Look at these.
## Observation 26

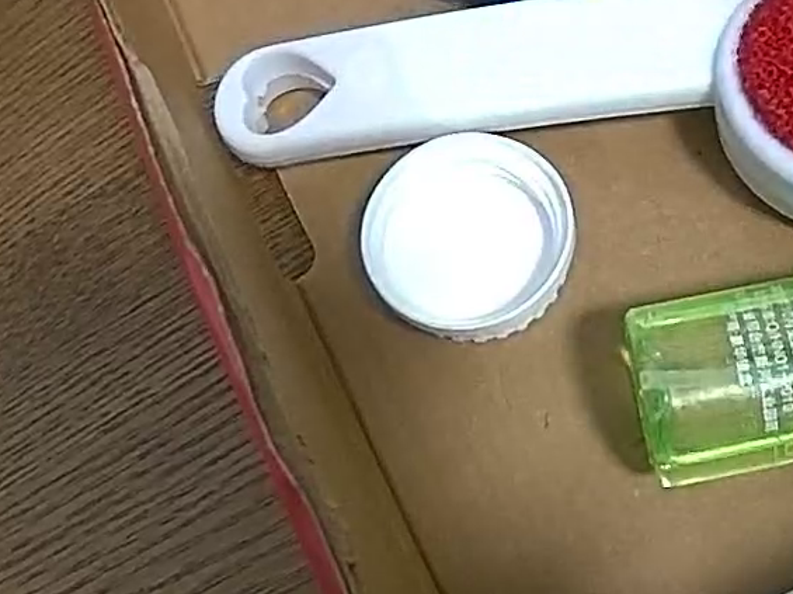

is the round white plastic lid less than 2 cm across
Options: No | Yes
No
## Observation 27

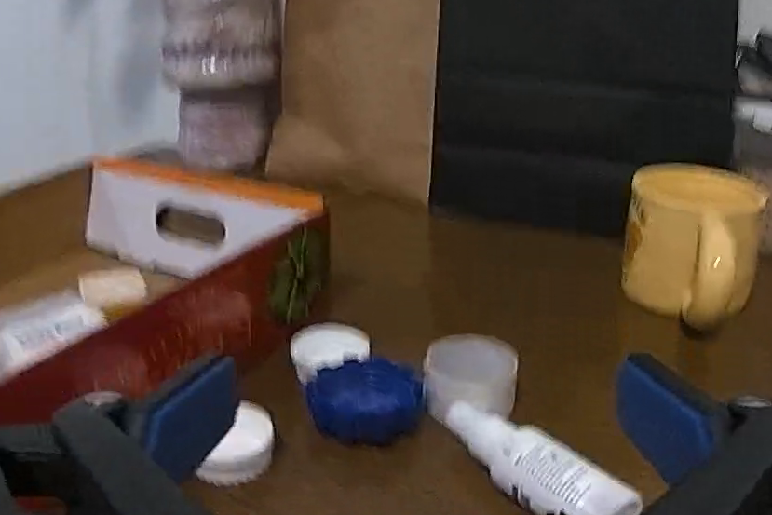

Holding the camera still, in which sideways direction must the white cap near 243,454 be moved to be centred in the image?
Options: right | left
right
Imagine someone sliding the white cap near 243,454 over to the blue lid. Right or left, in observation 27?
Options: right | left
right
